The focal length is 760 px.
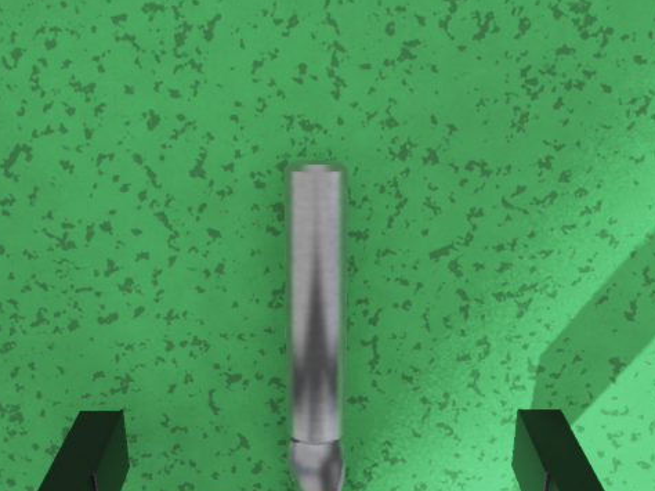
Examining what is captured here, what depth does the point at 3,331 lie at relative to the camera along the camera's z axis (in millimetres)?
141

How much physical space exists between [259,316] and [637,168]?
73mm

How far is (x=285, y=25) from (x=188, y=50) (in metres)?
0.02

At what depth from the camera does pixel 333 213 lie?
0.415 feet

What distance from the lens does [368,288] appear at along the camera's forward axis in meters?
0.14

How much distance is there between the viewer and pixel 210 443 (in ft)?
0.48

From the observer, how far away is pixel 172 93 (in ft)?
0.43

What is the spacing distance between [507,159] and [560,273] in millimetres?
23

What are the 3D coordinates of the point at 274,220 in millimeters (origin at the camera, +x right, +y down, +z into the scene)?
(-10, -4, 137)

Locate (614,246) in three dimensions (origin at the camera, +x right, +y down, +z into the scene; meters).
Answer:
(0.052, 0.000, 0.138)

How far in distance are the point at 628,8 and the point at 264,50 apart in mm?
62

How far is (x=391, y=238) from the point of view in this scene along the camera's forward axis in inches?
5.41

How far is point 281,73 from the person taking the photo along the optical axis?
132mm

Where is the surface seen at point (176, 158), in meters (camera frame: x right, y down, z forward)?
(-0.027, -0.015, 0.135)

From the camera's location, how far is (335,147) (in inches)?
5.28

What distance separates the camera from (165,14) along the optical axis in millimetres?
130
